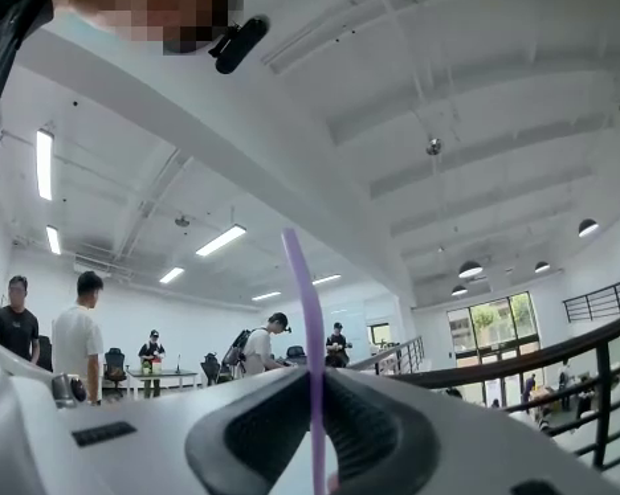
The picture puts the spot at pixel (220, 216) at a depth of 365 centimetres.
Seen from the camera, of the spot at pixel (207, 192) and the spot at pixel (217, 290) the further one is the spot at pixel (217, 290).
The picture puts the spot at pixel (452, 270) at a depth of 583 centimetres.
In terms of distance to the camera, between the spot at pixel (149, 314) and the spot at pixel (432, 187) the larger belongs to the spot at pixel (149, 314).
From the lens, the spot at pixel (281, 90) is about 162 centimetres away.
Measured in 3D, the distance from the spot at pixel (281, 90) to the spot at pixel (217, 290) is 565 centimetres.
